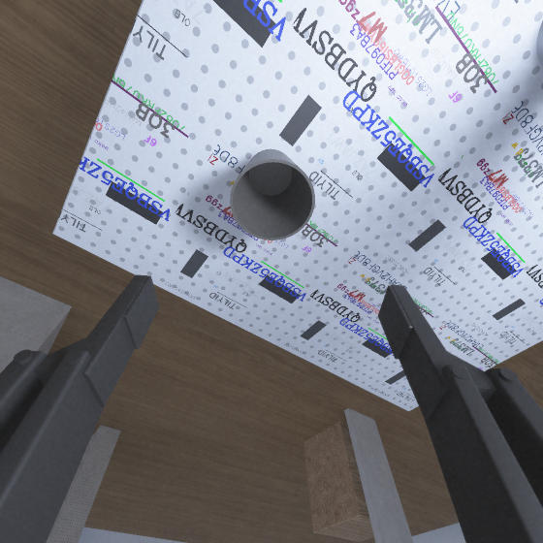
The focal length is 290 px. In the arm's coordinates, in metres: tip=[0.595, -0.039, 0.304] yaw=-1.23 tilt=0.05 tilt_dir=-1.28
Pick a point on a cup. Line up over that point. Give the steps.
Cup: at (271, 197)
Spot straight below the gripper: (265, 156)
Error right in the picture ≈ 0.012 m
Error up in the picture ≈ -0.063 m
Picture right, in the arm's axes = (cos(yaw), sin(yaw)) = (cos(-1.23), sin(-1.23)) = (0.334, -0.942)
Picture up, in the arm's axes = (-sin(yaw), cos(yaw)) = (0.942, 0.334)
Move = error right × picture right + error up × picture up = 0.012 × (0.334, -0.942) + (-0.063) × (0.942, 0.334) = (-0.055, -0.032) m
Target = tip + move = (0.595, -0.039) + (-0.055, -0.032) = (0.540, -0.071) m
Length of the move = √((-0.055)² + (-0.032)²) = 0.064 m
Lined up already (within 0.02 m)? 0.064 ≥ 0.02, so no
